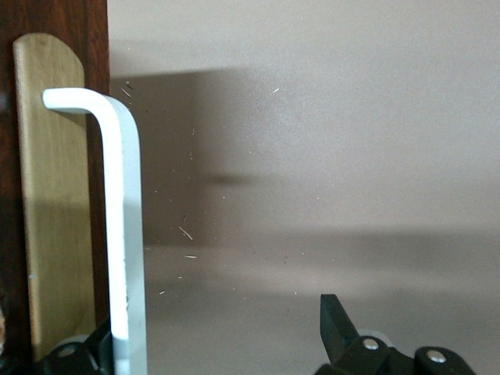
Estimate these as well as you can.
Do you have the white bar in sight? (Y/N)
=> Y
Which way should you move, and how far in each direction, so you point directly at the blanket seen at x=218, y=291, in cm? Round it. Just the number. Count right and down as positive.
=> not found
